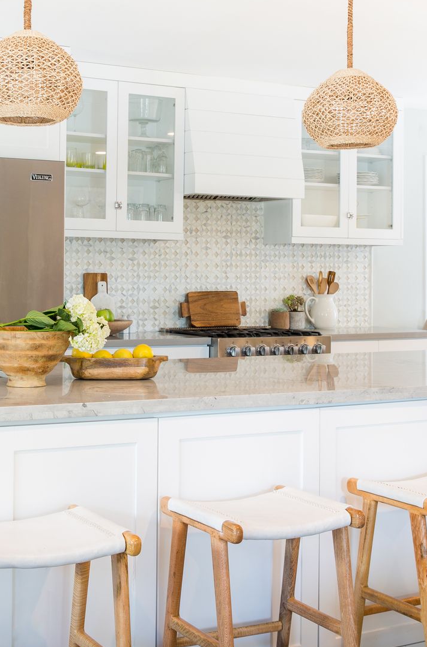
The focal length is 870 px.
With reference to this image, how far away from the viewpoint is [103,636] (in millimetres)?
2270

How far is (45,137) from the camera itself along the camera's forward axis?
4.55 meters

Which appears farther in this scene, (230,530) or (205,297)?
(205,297)

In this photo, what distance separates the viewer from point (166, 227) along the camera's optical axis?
5104mm

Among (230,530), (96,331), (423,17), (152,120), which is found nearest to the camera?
(230,530)

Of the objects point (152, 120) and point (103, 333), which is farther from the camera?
point (152, 120)

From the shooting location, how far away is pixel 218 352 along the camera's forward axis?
4.86 metres

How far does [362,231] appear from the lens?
18.5 ft

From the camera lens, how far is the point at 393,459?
2665mm

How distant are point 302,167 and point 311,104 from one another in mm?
2296

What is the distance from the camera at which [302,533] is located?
2.02m

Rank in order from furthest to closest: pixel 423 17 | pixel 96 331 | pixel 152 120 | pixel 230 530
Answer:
pixel 152 120
pixel 423 17
pixel 96 331
pixel 230 530

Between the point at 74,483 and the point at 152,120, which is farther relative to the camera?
the point at 152,120

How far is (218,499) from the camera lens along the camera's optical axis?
2.42 metres

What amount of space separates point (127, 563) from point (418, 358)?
1821mm

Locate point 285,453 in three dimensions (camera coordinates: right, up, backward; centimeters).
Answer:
(21, -38, -250)

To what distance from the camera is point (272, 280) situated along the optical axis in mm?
5827

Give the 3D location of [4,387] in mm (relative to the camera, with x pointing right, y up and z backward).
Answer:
(-593, -181, -2481)

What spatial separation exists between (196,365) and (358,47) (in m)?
2.19

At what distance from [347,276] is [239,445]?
3.78 metres

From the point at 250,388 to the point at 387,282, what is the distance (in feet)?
12.9

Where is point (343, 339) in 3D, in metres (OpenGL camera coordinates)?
(0.79, -0.10, -5.28)

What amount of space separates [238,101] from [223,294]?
1.19 meters
